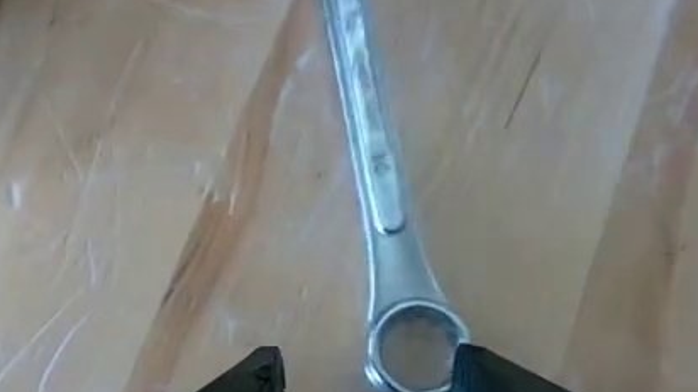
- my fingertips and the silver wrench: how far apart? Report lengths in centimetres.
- 1.7cm.
